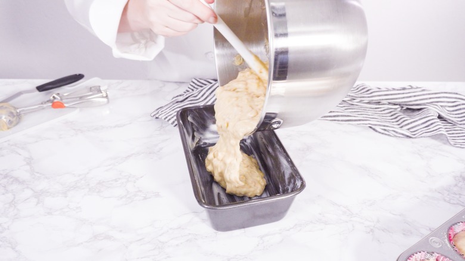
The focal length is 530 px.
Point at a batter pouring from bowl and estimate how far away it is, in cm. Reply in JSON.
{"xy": [231, 133], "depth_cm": 82.7}
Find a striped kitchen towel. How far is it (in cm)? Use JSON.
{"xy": [365, 109], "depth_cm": 108.5}
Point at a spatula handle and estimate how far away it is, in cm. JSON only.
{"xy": [59, 82], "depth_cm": 111.0}
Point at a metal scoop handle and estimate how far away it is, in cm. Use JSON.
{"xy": [71, 100], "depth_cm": 108.5}
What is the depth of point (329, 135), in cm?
103.7
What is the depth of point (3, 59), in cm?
149.1
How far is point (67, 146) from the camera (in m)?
1.000
